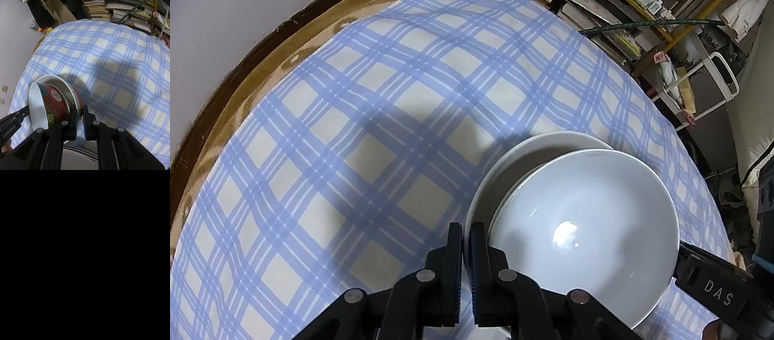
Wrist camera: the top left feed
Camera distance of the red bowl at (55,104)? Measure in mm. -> Approx. 104 millimeters
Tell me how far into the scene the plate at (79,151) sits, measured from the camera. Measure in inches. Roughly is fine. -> Approx. 4 inches
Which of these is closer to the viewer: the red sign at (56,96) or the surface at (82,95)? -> The red sign at (56,96)
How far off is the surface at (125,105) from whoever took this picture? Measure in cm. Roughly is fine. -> Approx. 13 centimeters
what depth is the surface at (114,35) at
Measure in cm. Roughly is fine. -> Approx. 18 centimeters
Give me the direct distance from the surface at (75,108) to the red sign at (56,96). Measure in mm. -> Approx. 35 millimeters
